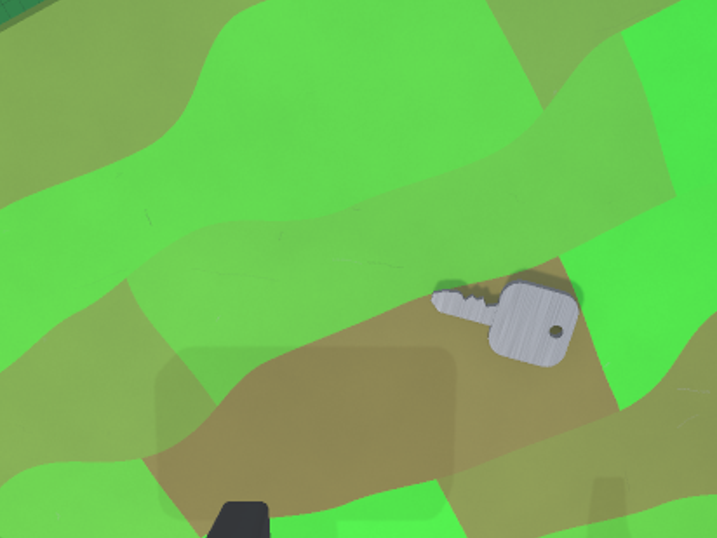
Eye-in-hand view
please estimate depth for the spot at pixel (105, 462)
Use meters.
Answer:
Roughly 0.310m from the viewpoint.
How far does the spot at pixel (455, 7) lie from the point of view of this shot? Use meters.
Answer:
The camera is 0.259m from the spot at pixel (455, 7).
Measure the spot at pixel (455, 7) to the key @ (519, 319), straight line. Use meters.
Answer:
roughly 0.088m
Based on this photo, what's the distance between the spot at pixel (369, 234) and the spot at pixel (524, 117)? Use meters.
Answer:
0.054m
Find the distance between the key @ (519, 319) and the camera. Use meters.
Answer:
I'd estimate 0.279m.
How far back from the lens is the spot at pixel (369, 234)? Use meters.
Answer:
Roughly 0.280m.
